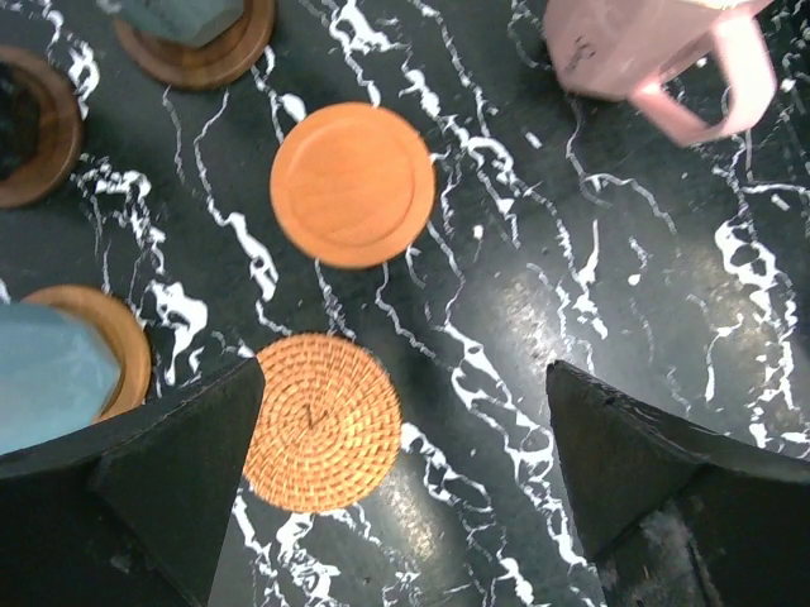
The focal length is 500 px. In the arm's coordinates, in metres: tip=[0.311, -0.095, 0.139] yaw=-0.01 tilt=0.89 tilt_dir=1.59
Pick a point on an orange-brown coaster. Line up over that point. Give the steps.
Orange-brown coaster: at (352, 180)
Where the gripper would land: (409, 349)
Offset right in the image ~ -0.032 m
Offset up in the image ~ 0.093 m
Image right, in the arm's axes = (cos(yaw), sin(yaw)) = (cos(-0.01), sin(-0.01)) = (1.000, -0.010)
Image up, in the arm's axes = (-sin(yaw), cos(yaw)) = (0.010, 1.000)
Move = offset right * image right + offset up * image up = -0.032 * (1.000, -0.010) + 0.093 * (0.010, 1.000) = (-0.031, 0.093) m
Target = tip + move = (0.311, -0.095) + (-0.031, 0.093) = (0.280, -0.002) m
Length of the move = sqrt((-0.031)**2 + 0.093**2) = 0.098 m
Lined up already (within 0.02 m)? 0.098 >= 0.02, so no
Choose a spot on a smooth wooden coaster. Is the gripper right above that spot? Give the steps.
Smooth wooden coaster: at (89, 304)
Where the gripper would land: (409, 349)
Offset right in the image ~ -0.178 m
Offset up in the image ~ 0.023 m
Image right, in the arm's axes = (cos(yaw), sin(yaw)) = (cos(-0.01), sin(-0.01)) = (1.000, -0.010)
Image up, in the arm's axes = (-sin(yaw), cos(yaw)) = (0.010, 1.000)
Move = offset right * image right + offset up * image up = -0.178 * (1.000, -0.010) + 0.023 * (0.010, 1.000) = (-0.178, 0.025) m
Target = tip + move = (0.311, -0.095) + (-0.178, 0.025) = (0.133, -0.070) m
Length of the move = sqrt((-0.178)**2 + 0.025**2) = 0.180 m
Lined up (within 0.02 m)? 0.180 >= 0.02, so no
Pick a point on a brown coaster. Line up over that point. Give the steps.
Brown coaster: at (43, 173)
Where the gripper would land: (409, 349)
Offset right in the image ~ -0.206 m
Offset up in the image ~ 0.096 m
Image right, in the arm's axes = (cos(yaw), sin(yaw)) = (cos(-0.01), sin(-0.01)) = (1.000, -0.010)
Image up, in the arm's axes = (-sin(yaw), cos(yaw)) = (0.010, 1.000)
Move = offset right * image right + offset up * image up = -0.206 * (1.000, -0.010) + 0.096 * (0.010, 1.000) = (-0.205, 0.098) m
Target = tip + move = (0.311, -0.095) + (-0.205, 0.098) = (0.106, 0.003) m
Length of the move = sqrt((-0.205)**2 + 0.098**2) = 0.227 m
Lined up already (within 0.02 m)? 0.227 >= 0.02, so no
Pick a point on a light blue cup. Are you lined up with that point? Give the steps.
Light blue cup: at (60, 372)
Where the gripper would land: (409, 349)
Offset right in the image ~ -0.161 m
Offset up in the image ~ -0.010 m
Image right, in the arm's axes = (cos(yaw), sin(yaw)) = (cos(-0.01), sin(-0.01)) = (1.000, -0.010)
Image up, in the arm's axes = (-sin(yaw), cos(yaw)) = (0.010, 1.000)
Move = offset right * image right + offset up * image up = -0.161 * (1.000, -0.010) + (-0.010) * (0.010, 1.000) = (-0.161, -0.008) m
Target = tip + move = (0.311, -0.095) + (-0.161, -0.008) = (0.150, -0.103) m
Length of the move = sqrt((-0.161)**2 + (-0.008)**2) = 0.161 m
Lined up (within 0.02 m)? 0.161 >= 0.02, so no
